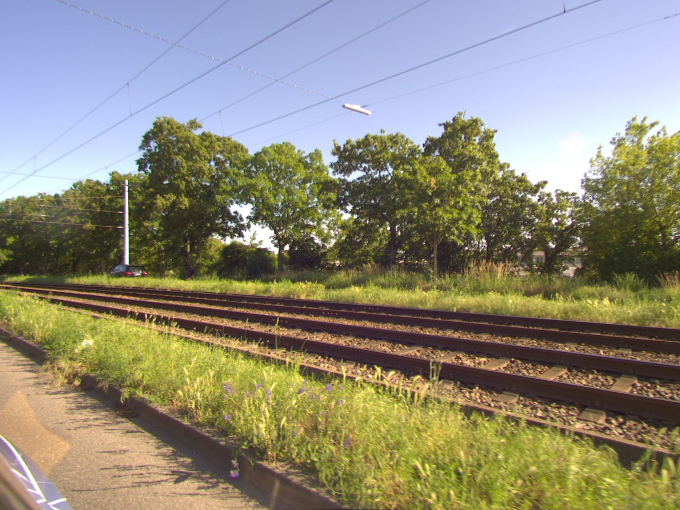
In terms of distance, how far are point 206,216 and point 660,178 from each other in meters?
28.9

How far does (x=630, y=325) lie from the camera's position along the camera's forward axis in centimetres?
708

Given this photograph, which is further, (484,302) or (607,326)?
(484,302)

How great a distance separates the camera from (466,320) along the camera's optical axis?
912cm

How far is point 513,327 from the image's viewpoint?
8090 millimetres

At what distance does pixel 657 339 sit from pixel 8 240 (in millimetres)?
83077

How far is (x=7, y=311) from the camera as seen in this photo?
32.1 ft

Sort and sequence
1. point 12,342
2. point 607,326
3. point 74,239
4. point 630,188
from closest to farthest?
point 607,326, point 12,342, point 630,188, point 74,239

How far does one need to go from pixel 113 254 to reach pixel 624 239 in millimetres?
50253

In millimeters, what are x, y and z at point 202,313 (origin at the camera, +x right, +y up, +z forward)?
(-3533, -1458, 11130)

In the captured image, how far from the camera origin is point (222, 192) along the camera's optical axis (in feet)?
106

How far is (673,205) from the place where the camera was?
19598mm

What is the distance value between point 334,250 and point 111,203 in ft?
91.5

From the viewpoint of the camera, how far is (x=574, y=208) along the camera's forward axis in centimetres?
2440

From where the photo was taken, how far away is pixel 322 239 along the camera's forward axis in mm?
45372

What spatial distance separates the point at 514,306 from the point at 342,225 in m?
29.9

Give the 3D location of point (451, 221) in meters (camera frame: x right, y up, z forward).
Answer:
(4.89, 1.42, 18.30)

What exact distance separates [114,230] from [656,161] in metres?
54.0

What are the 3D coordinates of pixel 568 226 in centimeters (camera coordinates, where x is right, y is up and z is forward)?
(1352, 162, 2451)

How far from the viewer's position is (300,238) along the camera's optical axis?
3593cm

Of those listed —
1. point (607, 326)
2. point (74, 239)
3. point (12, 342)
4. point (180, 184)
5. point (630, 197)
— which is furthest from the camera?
point (74, 239)

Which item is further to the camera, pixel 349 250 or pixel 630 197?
pixel 349 250

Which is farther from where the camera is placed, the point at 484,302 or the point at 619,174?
the point at 619,174
